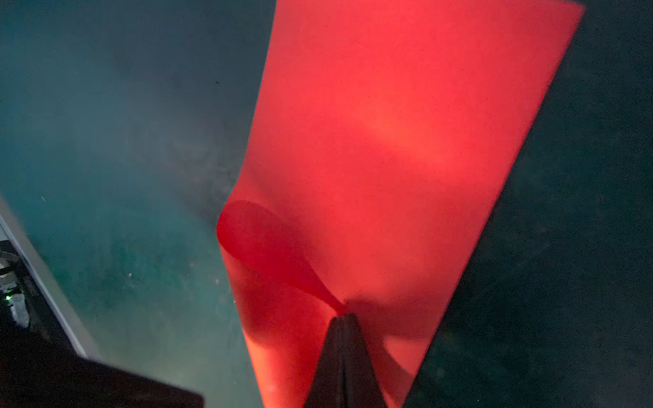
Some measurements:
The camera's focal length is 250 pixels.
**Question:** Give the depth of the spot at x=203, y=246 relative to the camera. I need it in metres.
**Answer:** approx. 0.14 m

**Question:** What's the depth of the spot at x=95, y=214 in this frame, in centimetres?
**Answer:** approx. 20 cm

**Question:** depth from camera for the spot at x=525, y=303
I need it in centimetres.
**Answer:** approx. 7 cm

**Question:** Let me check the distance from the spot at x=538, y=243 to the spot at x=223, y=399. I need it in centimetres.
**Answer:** approx. 17 cm

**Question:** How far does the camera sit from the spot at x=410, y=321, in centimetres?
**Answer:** approx. 9 cm

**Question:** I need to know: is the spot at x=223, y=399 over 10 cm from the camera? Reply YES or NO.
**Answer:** YES

